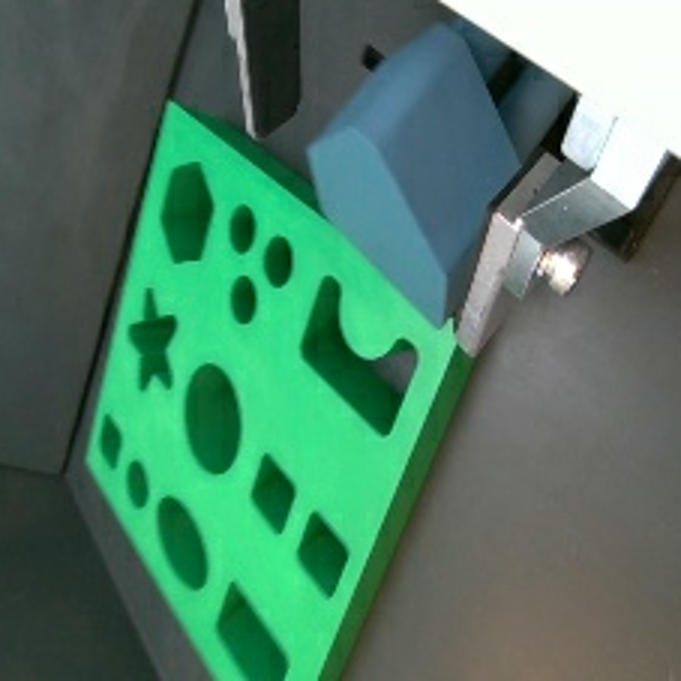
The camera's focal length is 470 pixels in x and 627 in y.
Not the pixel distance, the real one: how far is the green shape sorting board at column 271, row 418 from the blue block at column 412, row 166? They're about 16.4 cm apart.
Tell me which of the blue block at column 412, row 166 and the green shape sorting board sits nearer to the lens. The blue block is closer.
